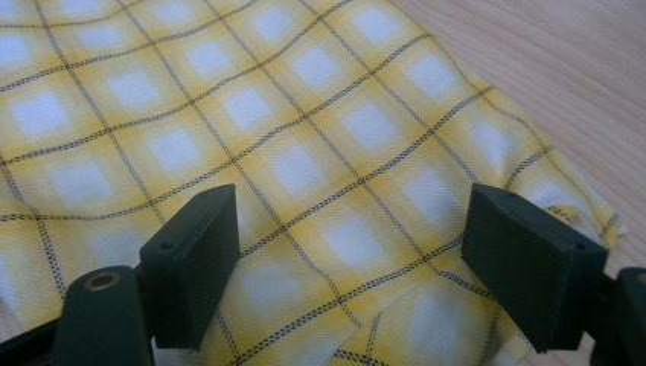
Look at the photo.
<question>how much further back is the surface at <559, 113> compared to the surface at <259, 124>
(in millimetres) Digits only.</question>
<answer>23</answer>
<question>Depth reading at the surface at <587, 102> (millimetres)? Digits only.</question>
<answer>147</answer>
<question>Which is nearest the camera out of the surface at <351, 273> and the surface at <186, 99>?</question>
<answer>surface at <351, 273></answer>
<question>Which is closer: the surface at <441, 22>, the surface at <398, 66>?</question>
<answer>surface at <398, 66></answer>
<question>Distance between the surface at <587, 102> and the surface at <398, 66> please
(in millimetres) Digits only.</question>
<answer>95</answer>
